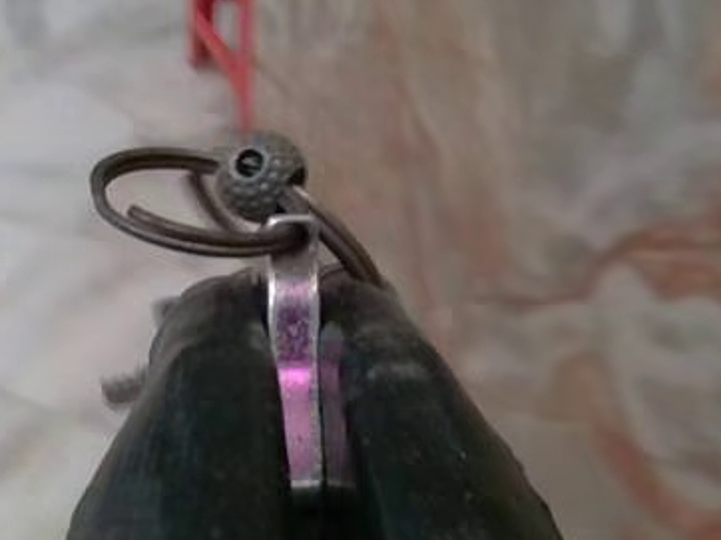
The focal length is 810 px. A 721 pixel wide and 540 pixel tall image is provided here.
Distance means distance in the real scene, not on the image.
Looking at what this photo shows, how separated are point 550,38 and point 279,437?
287mm

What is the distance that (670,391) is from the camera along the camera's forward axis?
0.30 meters

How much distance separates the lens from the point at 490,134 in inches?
14.99

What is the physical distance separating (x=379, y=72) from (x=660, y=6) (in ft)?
0.83

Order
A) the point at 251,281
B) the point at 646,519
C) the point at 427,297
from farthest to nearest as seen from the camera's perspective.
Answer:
the point at 427,297, the point at 646,519, the point at 251,281

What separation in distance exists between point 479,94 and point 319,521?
337 millimetres

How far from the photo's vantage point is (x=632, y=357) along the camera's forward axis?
314mm

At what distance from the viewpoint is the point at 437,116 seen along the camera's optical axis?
432 mm

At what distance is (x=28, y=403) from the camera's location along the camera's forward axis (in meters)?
0.97

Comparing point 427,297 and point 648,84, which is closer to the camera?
point 648,84

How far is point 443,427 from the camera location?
66 mm

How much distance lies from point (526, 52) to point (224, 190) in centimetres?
27.1

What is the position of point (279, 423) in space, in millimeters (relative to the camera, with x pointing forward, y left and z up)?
(67, 7, -13)

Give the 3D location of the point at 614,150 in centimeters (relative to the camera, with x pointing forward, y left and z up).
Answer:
(29.9, -9.0, 4.3)

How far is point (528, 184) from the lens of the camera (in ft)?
1.17

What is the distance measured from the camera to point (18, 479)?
909 millimetres

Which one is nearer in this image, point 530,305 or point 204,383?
point 204,383
